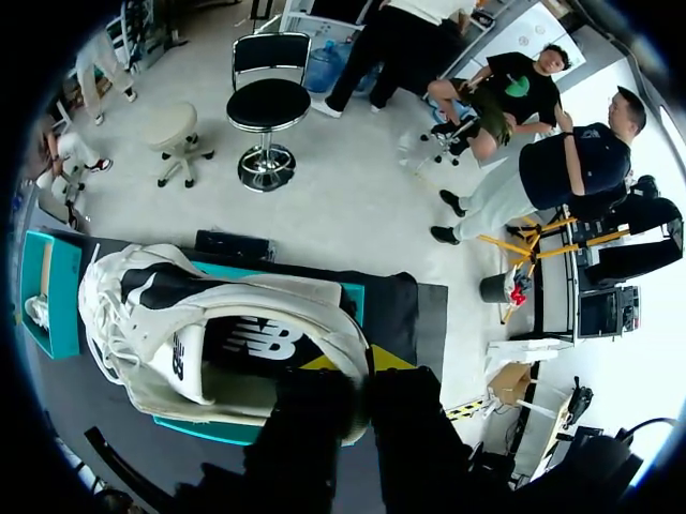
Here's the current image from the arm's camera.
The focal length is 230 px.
Give me the range from the camera to the spot at (494, 202). [feet] Digits only. -> 3.8
How far is the spot at (416, 176) from where the picture was taken (feet)? Digits only. -> 5.5
distance the spot at (490, 239) and the spot at (494, 202)
[feet] Digits only. -> 1.7
What is the true 3D distance from the spot at (416, 176) to the spot at (465, 328) (feet)? Digits only. -> 4.2
Which is the closer of the two, the spot at (346, 171) or the spot at (431, 330)? -> spot at (431, 330)
What's the depth to the spot at (465, 328) (feet)? Digits only. -> 5.2
